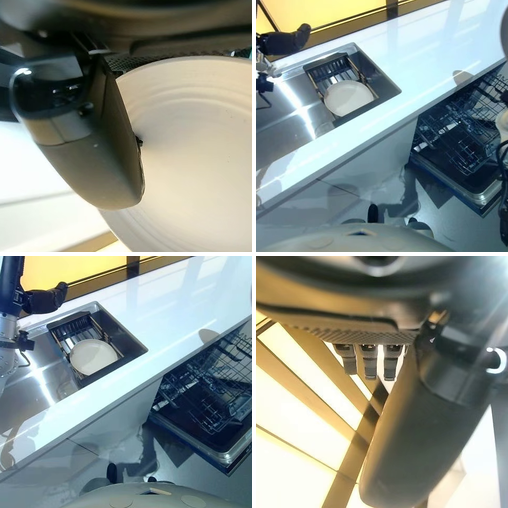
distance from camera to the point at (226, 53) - 2.5 inches
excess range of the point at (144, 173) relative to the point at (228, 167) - 1.5 inches
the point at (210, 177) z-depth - 4.8 inches
